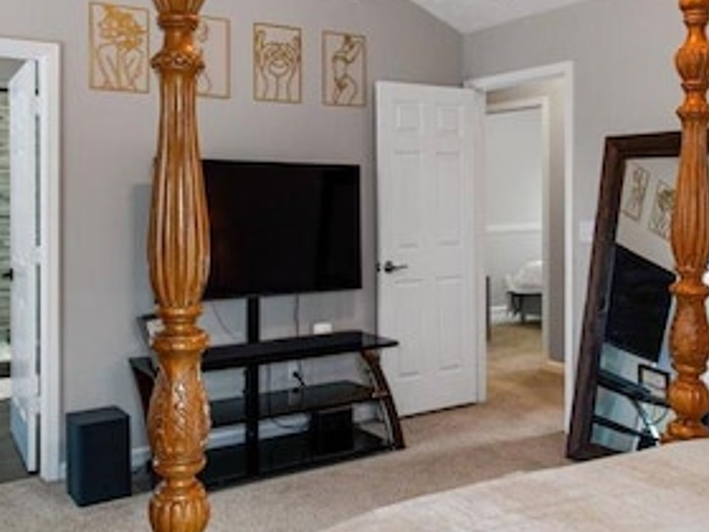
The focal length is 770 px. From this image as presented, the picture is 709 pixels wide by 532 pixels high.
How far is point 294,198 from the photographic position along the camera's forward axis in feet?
13.9

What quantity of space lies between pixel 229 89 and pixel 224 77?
8 centimetres

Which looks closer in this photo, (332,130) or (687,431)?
(687,431)

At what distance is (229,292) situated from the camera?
4.01 m

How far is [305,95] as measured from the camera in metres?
4.53

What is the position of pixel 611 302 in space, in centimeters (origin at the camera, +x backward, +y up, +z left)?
(-424, -18, -137)

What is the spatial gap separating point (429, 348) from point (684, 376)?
2623 mm

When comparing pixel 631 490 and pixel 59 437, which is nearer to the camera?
pixel 631 490

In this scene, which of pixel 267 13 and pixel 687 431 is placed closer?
pixel 687 431

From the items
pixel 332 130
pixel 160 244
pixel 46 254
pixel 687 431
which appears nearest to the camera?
pixel 160 244

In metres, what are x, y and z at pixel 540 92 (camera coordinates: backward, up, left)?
(-6.56, 1.51, -1.59)

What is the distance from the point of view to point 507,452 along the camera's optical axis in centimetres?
435

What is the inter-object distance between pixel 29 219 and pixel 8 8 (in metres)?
1.11

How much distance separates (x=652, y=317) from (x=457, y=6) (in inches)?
88.0

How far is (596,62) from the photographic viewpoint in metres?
4.33

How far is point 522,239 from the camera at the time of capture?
8.54m

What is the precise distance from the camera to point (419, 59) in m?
4.97

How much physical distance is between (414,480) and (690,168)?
7.00 ft

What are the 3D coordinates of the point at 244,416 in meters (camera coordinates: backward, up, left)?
(-4.02, -0.75, 0.57)

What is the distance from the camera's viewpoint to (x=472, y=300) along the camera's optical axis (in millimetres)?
5200

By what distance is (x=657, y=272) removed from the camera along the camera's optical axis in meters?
4.08

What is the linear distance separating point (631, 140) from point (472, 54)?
4.57 ft

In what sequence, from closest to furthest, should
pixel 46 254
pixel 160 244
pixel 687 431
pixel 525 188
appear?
pixel 160 244, pixel 687 431, pixel 46 254, pixel 525 188
